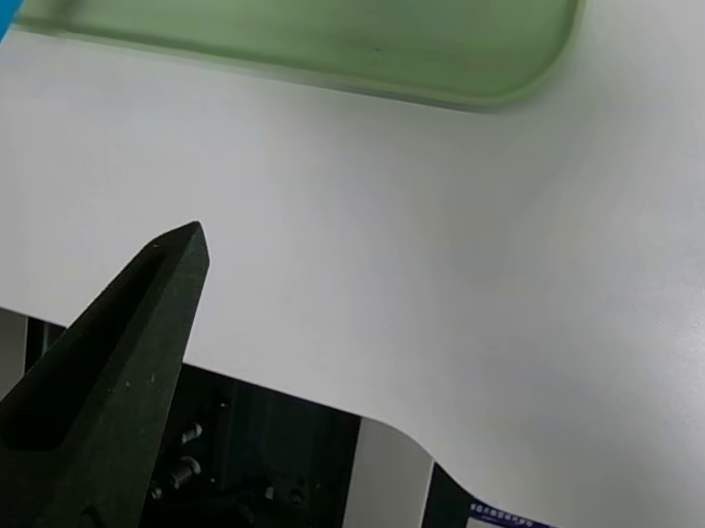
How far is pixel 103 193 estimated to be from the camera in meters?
0.33

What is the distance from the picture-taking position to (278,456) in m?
0.47

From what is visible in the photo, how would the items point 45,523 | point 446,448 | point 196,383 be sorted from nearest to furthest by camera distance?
point 45,523 < point 446,448 < point 196,383

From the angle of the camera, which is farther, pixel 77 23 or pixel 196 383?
pixel 196 383

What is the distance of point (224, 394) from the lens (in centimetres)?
46.4

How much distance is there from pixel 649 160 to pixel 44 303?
296mm

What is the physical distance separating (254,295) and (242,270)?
1.3cm

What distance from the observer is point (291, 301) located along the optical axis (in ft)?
1.01

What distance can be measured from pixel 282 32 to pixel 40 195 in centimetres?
15.1

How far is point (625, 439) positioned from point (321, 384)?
0.437 feet

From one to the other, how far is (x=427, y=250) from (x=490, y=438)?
0.09 m

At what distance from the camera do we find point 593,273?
260 millimetres

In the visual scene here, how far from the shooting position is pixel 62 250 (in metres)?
0.35

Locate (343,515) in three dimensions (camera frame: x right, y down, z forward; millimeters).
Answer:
(-5, 162, 432)

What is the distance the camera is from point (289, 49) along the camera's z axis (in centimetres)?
28.8

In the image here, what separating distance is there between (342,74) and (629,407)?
0.589 ft

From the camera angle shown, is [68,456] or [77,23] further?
[77,23]

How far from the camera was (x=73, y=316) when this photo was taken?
352 millimetres

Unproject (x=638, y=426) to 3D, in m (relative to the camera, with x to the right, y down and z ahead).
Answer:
(0.115, 0.065, 0.262)

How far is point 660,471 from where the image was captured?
0.26 metres

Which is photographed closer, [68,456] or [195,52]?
[68,456]

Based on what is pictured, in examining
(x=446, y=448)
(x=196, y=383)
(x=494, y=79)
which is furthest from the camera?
(x=196, y=383)

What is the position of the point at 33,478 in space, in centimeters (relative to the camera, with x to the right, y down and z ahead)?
(-3.5, 2.4, 7.7)
